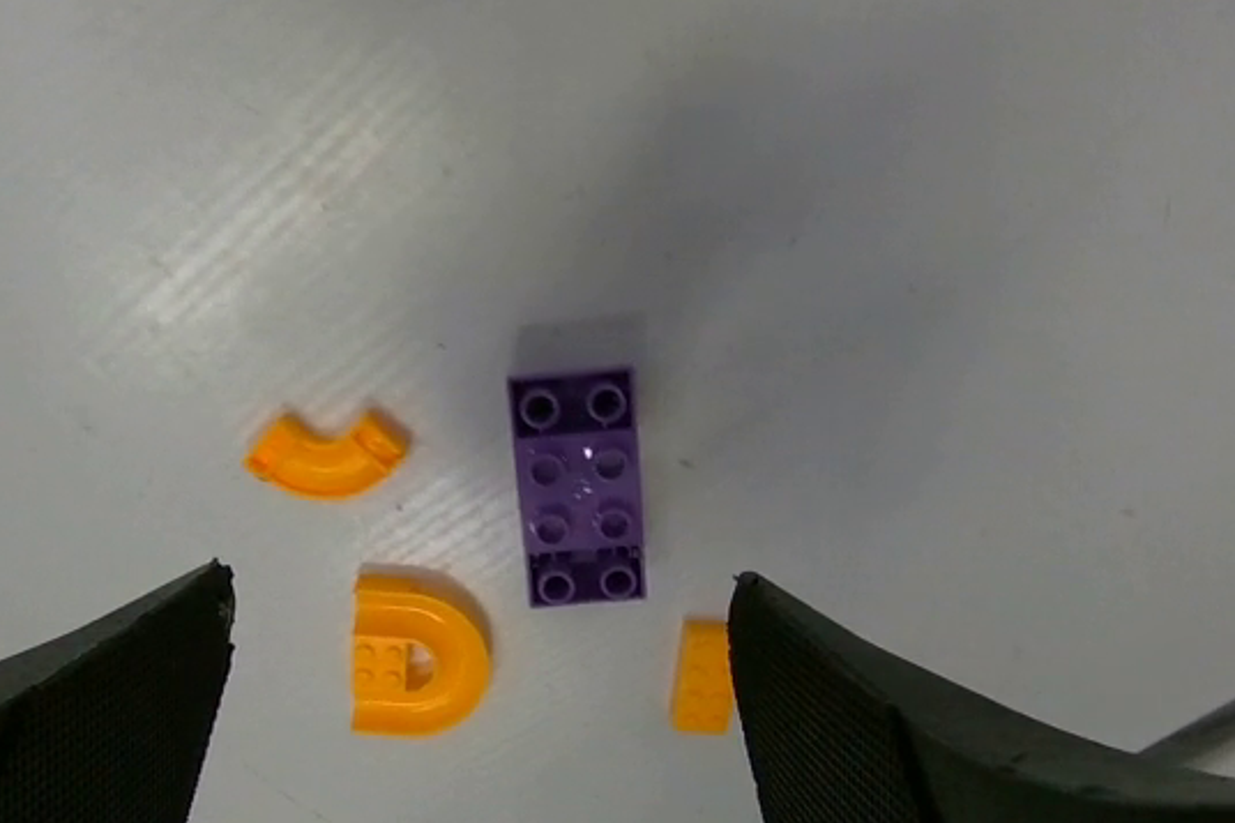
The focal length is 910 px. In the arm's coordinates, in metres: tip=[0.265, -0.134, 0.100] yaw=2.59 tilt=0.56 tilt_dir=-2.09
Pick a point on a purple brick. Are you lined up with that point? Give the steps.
Purple brick: at (574, 432)
Going straight down, the gripper lands at: (500, 426)
Error right in the image ≈ 0.019 m
Error up in the image ≈ 0.003 m
Image right, in the arm's axes = (cos(yaw), sin(yaw)) = (cos(2.59), sin(2.59)) = (-0.852, 0.524)
Image up, in the arm's axes = (-sin(yaw), cos(yaw)) = (-0.524, -0.852)
Move = error right · image right + error up · image up = 0.019 · (-0.852, 0.524) + 0.003 · (-0.524, -0.852) = (-0.018, 0.007) m
Target = tip + move = (0.265, -0.134) + (-0.018, 0.007) = (0.247, -0.127) m
Length of the move = √((-0.018)² + 0.007²) = 0.019 m
Lined up (within 0.02 m)? 0.019 < 0.02, so yes
